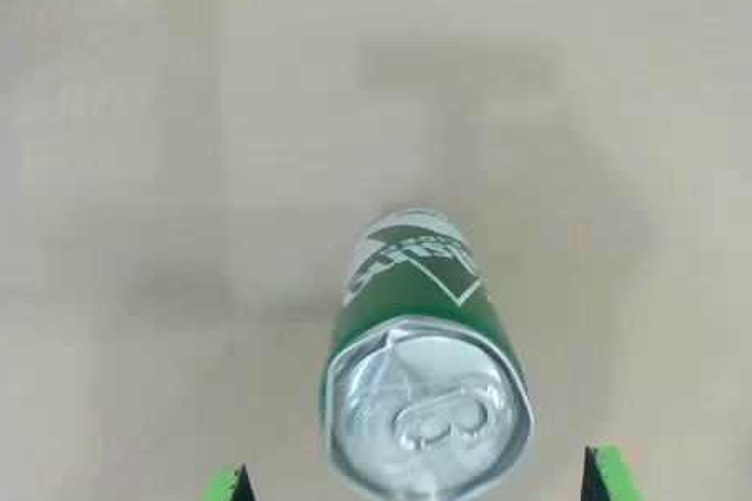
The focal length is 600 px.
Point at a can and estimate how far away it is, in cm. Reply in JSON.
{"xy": [426, 415], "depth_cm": 13.7}
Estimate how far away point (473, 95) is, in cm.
24.0
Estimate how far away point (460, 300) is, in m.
0.147
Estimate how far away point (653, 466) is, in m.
0.290
